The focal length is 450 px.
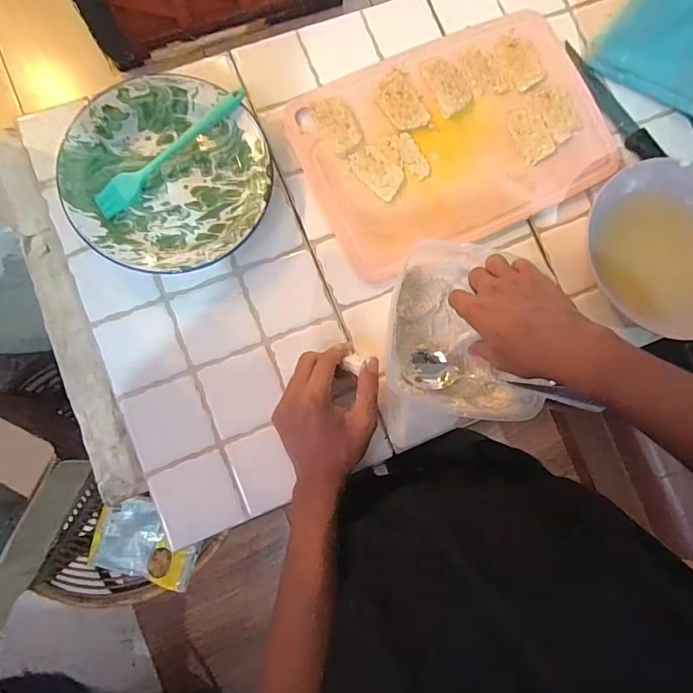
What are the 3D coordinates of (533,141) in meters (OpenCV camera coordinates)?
(0.218, -0.240, 0.520)

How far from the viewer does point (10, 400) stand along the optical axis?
85.0 centimetres

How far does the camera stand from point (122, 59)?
1.370 meters

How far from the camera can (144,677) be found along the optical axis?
4.234ft

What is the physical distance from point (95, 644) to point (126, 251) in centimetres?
160.7

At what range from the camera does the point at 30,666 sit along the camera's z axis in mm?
1322

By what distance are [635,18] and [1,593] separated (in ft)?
3.739

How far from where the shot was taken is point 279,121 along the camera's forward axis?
50.6 cm

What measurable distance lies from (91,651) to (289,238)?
167.8 centimetres

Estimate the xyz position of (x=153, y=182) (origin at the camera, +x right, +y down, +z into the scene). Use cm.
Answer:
(-21.1, -17.9, 48.7)

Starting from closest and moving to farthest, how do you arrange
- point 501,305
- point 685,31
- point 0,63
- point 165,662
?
point 501,305 → point 685,31 → point 165,662 → point 0,63

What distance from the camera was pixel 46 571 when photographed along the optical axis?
0.888 meters

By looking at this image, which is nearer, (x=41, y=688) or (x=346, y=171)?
(x=346, y=171)

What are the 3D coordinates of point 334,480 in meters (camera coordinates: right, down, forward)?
(-0.011, 0.125, 0.415)

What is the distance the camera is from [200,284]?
1.590 feet

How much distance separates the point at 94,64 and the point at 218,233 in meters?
1.766

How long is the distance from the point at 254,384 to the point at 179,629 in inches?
46.32

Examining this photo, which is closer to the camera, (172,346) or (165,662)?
(172,346)

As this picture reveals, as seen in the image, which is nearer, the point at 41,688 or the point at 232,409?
the point at 232,409

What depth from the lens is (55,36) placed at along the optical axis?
1594 mm

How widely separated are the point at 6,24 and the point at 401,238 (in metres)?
1.783

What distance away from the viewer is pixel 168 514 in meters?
0.451

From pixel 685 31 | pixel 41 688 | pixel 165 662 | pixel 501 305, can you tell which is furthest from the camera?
pixel 165 662
